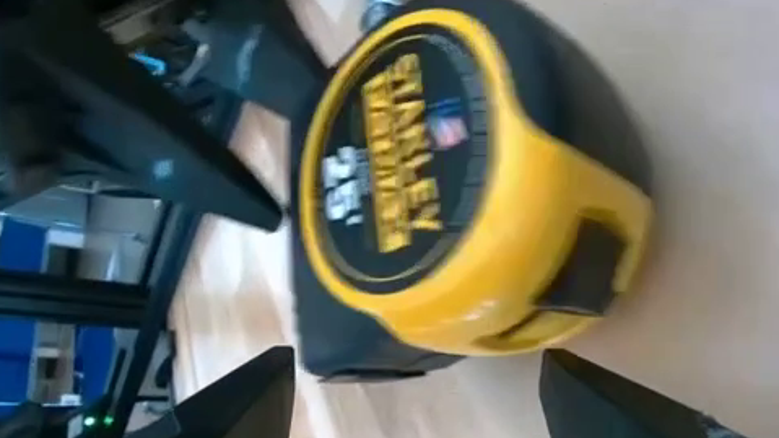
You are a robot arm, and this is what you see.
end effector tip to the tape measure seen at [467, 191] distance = 3.7 centimeters.
